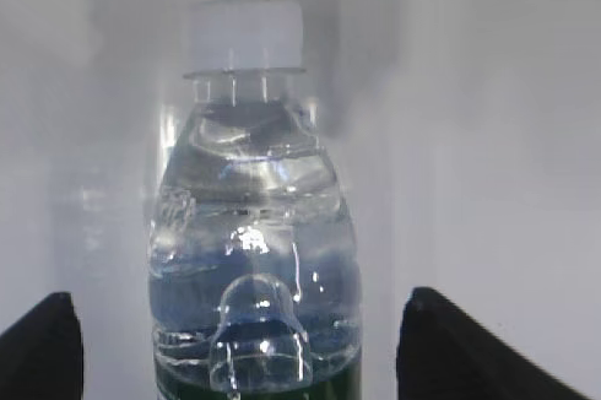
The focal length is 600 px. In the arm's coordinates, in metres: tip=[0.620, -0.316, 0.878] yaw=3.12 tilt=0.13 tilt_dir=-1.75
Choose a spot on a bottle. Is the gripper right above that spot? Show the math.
Bottle: pixel (253, 228)
Spot straight below the gripper: (231, 241)
Gap right in the picture ≈ 0.006 m
Gap up in the picture ≈ 0.003 m
Picture right, in the arm's axes = (cos(yaw), sin(yaw)) = (cos(3.12), sin(3.12)) = (-1.000, 0.022)
Picture up, in the arm's axes = (-sin(yaw), cos(yaw)) = (-0.022, -1.000)
Move = gap right × picture right + gap up × picture up = 0.006 × (-1.000, 0.022) + 0.003 × (-0.022, -1.000) = (-0.006, -0.003) m
Goal = tip + move = (0.620, -0.316) + (-0.006, -0.003) = (0.614, -0.319) m
Length of the move = √((-0.006)² + (-0.003)²) = 0.007 m
Lined up (within 0.02 m)? 0.007 < 0.02, so yes
